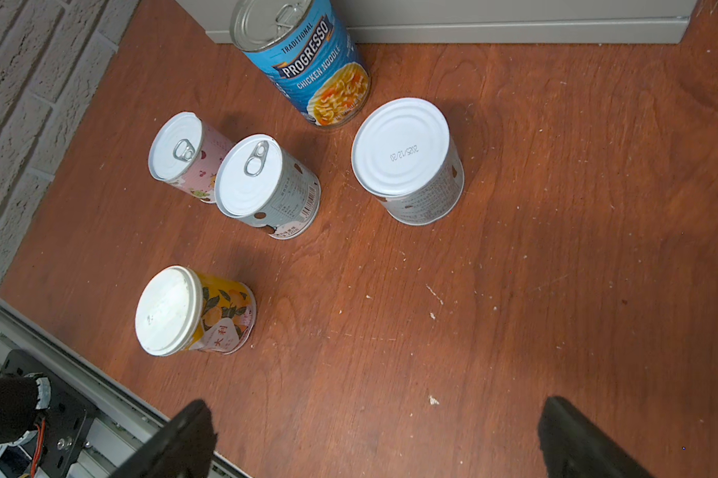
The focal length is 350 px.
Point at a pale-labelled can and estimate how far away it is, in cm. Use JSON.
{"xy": [266, 184], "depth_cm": 29.7}
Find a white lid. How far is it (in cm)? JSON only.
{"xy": [404, 133], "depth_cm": 25.8}
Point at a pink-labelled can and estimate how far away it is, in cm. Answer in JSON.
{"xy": [190, 148], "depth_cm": 35.5}
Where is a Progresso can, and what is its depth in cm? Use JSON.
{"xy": [287, 27], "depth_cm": 27.3}
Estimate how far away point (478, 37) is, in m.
0.32
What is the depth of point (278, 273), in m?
0.34
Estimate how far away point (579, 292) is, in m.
0.24
